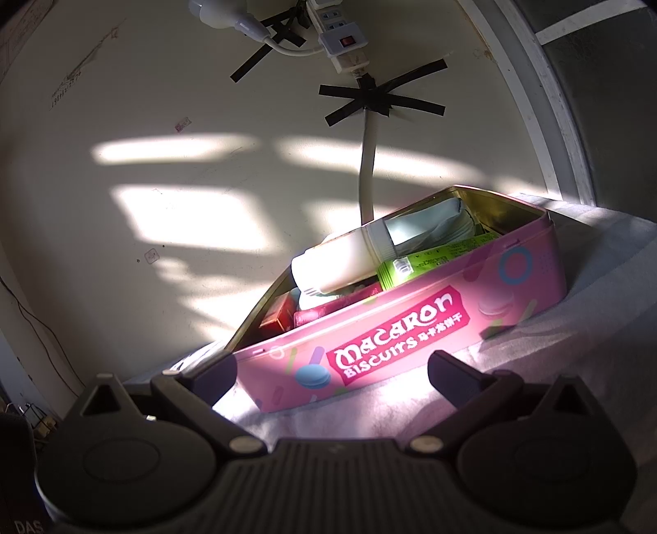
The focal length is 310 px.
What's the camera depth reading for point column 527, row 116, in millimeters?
405 mm
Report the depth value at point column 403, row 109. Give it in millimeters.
434 mm
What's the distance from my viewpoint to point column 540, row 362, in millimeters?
161 mm
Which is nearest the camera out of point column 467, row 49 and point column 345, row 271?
point column 345, row 271
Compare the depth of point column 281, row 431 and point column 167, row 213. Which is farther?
point column 167, row 213
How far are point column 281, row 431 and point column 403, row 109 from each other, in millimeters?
481 mm
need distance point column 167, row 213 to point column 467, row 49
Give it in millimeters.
623 mm
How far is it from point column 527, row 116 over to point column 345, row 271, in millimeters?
450 mm
